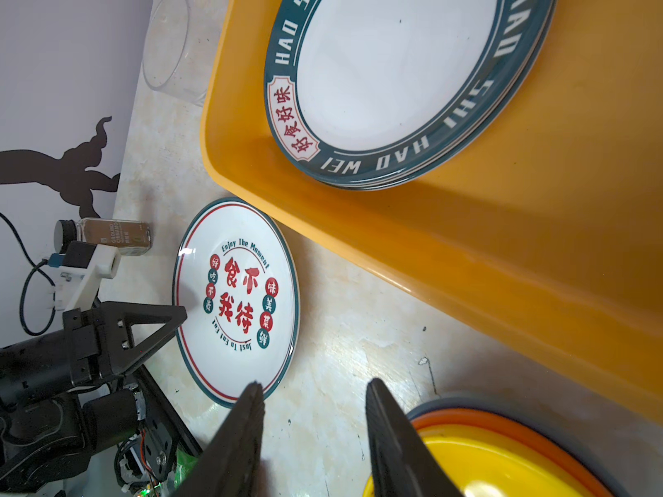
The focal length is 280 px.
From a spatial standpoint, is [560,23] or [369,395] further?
[560,23]

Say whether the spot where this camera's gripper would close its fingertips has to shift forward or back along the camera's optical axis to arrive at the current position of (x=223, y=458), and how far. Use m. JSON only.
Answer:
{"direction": "back", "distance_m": 0.033}

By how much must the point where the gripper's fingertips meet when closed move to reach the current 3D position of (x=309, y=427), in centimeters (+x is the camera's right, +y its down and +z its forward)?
(-1.3, 10.3, 15.9)

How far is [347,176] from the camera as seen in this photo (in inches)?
7.45

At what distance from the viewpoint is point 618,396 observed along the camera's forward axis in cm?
10.1

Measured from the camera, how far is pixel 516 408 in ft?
0.579

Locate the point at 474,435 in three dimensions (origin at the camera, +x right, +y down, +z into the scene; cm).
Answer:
(6.1, 7.5, 12.7)

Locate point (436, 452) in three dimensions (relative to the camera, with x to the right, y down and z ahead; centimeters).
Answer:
(4.7, 8.6, 13.3)

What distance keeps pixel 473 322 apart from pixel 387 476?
69 mm

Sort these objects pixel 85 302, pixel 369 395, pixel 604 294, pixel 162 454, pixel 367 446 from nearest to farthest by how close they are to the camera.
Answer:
pixel 369 395
pixel 604 294
pixel 367 446
pixel 85 302
pixel 162 454

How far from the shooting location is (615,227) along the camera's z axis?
151 mm

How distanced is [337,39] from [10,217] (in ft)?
2.008

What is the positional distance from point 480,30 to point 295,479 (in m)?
0.353

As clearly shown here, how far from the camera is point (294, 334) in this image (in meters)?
0.238

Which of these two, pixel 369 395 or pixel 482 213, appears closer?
pixel 369 395

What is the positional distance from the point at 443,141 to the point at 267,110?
0.148 metres

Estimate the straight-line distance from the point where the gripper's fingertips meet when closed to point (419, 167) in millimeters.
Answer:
133

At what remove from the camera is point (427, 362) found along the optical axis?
0.667 ft

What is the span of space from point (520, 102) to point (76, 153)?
671 millimetres

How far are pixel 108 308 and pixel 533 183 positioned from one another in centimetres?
36.8

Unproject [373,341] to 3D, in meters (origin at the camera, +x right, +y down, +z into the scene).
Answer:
(0.032, 0.068, 0.224)

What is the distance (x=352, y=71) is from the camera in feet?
0.678

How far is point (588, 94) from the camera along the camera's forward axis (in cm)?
15.6

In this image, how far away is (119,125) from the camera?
516 mm

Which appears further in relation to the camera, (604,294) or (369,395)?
(604,294)

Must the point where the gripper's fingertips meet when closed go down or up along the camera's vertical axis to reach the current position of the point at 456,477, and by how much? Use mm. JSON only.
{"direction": "down", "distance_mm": 51}

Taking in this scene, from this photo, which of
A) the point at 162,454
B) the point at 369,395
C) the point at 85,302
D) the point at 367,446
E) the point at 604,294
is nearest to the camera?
the point at 369,395
